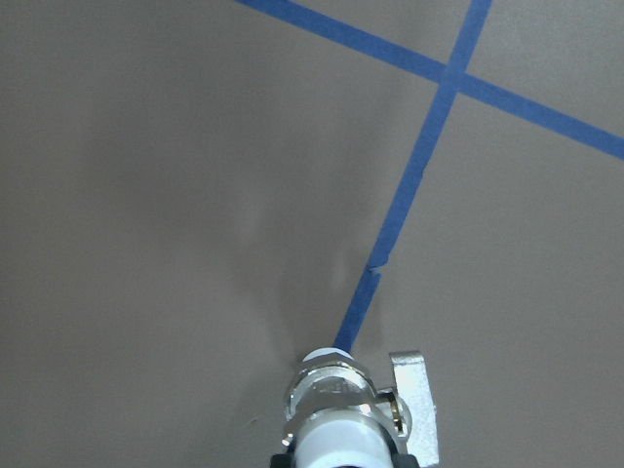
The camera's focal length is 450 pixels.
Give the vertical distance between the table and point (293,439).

0.082 m

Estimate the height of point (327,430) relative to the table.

0.088 m

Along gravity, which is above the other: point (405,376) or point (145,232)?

point (405,376)

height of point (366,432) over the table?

0.089 m

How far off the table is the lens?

0.234 m

